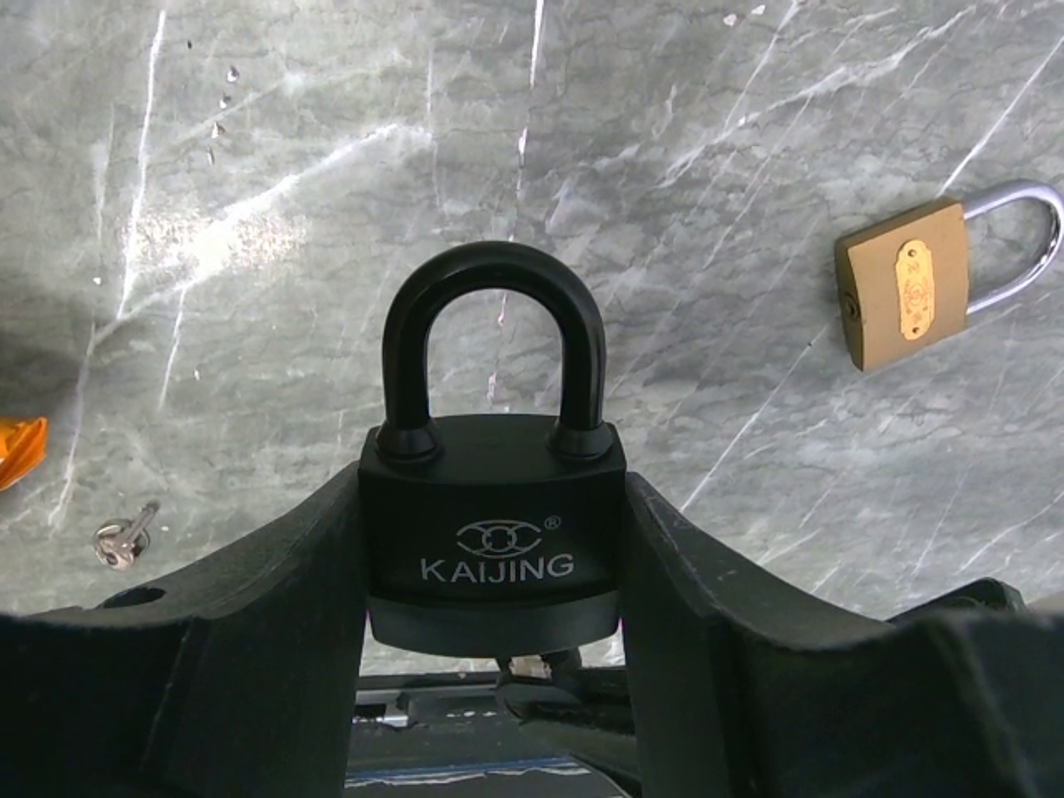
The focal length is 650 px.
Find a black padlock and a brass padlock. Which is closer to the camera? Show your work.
Black padlock: at (489, 511), depth ~ 12.5 cm
Brass padlock: at (900, 266), depth ~ 27.7 cm
Compare the depths: 12.5 < 27.7
Closer: black padlock
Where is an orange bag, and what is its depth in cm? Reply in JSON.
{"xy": [27, 444], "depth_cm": 22.1}
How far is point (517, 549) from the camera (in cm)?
12.9
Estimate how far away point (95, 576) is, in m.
0.321
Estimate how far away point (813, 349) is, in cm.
31.3
